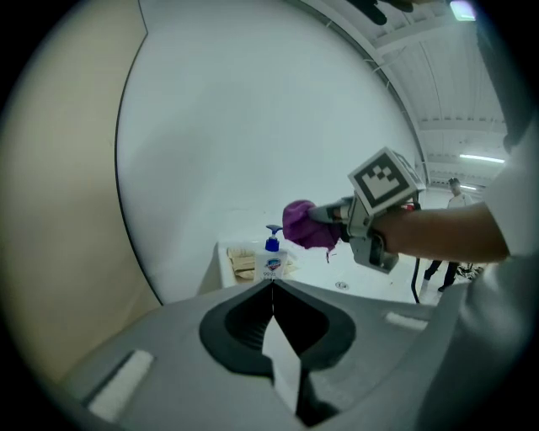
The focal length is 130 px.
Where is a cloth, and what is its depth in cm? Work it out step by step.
Location: (306, 232)
Edge pixels: (282, 212), (337, 240)
Size in the image = √((337 - 282)² + (240 - 212)²) = 62 px
Actual size ≈ 13.3 cm
Distance = focal length · actual size / size in the image = 130 · 13.3 / 62 = 27.9 cm
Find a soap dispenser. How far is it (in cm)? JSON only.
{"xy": [270, 261], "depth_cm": 26.2}
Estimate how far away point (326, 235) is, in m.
0.240
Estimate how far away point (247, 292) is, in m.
0.080
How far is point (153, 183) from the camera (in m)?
0.324
